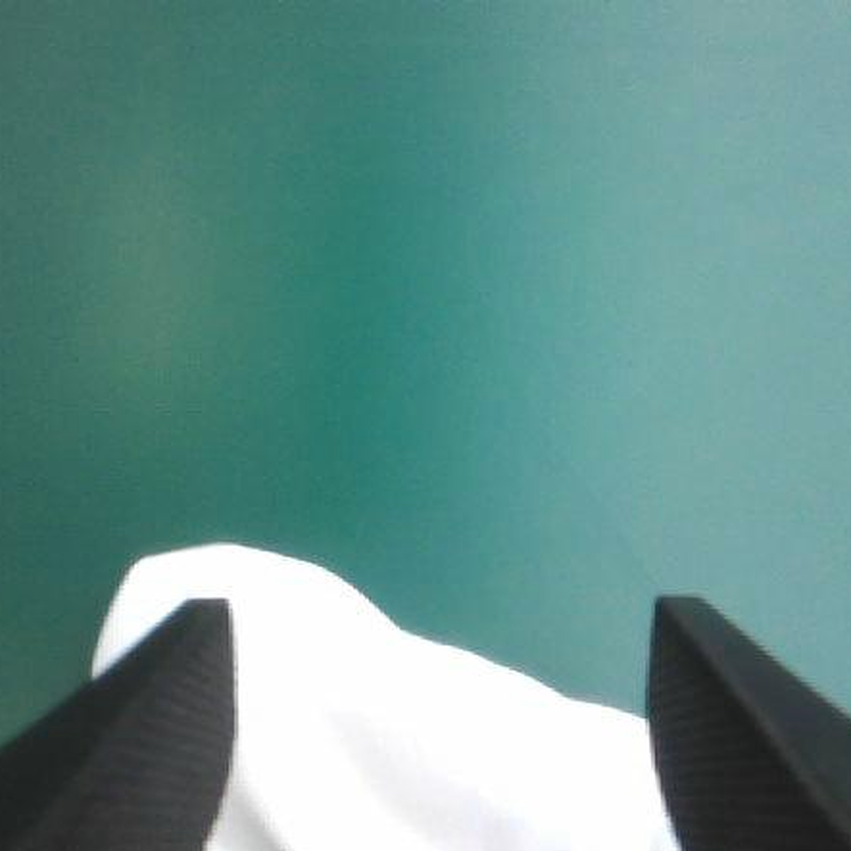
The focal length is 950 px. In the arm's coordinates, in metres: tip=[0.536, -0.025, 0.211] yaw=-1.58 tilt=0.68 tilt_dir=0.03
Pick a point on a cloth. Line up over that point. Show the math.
Cloth: pixel (415, 782)
Spot straight below the gripper: (466, 694)
Gap right in the picture ≈ -0.014 m
Gap up in the picture ≈ -0.021 m
Picture right, in the arm's axes = (cos(yaw), sin(yaw)) = (cos(-1.58), sin(-1.58)) = (-0.009, -1.000)
Picture up, in the arm's axes = (-sin(yaw), cos(yaw)) = (1.000, -0.009)
Move = gap right × picture right + gap up × picture up = -0.014 × (-0.009, -1.000) + (-0.021) × (1.000, -0.009) = (-0.021, 0.014) m
New position = tip + move = (0.536, -0.025) + (-0.021, 0.014) = (0.515, -0.011) m
Distance to move = √((-0.021)² + 0.014²) = 0.025 m
Lined up already (within 0.02 m)? 0.025 ≥ 0.02, so no
